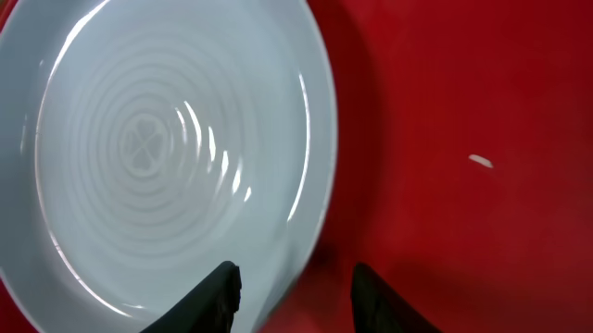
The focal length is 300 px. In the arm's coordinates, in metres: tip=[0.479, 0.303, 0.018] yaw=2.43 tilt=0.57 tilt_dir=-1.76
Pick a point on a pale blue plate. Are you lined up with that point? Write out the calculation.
Pale blue plate: pixel (167, 158)
Spot straight below the gripper: (297, 271)
Offset right in the image: about -0.067 m
Offset up in the image: about 0.040 m
Image right, in the arm's axes = (cos(yaw), sin(yaw)) = (cos(2.43), sin(2.43)) = (-0.757, 0.653)
Image up, in the arm's axes = (-sin(yaw), cos(yaw)) = (-0.653, -0.757)
Move = offset right * image right + offset up * image up = -0.067 * (-0.757, 0.653) + 0.040 * (-0.653, -0.757) = (0.025, -0.074) m
New position = tip + move = (0.479, 0.303) + (0.025, -0.074) = (0.504, 0.229) m
Distance to move = sqrt(0.025^2 + (-0.074)^2) = 0.078 m
Lined up (within 0.02 m)? 0.078 >= 0.02, so no
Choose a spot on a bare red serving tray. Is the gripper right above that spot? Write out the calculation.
Bare red serving tray: pixel (463, 92)
Spot straight below the gripper: (297, 271)
Offset right in the image: about 0.053 m
Offset up in the image: about 0.059 m
Image right, in the arm's axes = (cos(yaw), sin(yaw)) = (cos(2.43), sin(2.43)) = (-0.757, 0.653)
Image up, in the arm's axes = (-sin(yaw), cos(yaw)) = (-0.653, -0.757)
Move = offset right * image right + offset up * image up = 0.053 * (-0.757, 0.653) + 0.059 * (-0.653, -0.757) = (-0.079, -0.010) m
New position = tip + move = (0.479, 0.303) + (-0.079, -0.010) = (0.400, 0.293) m
Distance to move = sqrt((-0.079)^2 + (-0.010)^2) = 0.080 m
Lined up (within 0.02 m)? 0.080 >= 0.02, so no
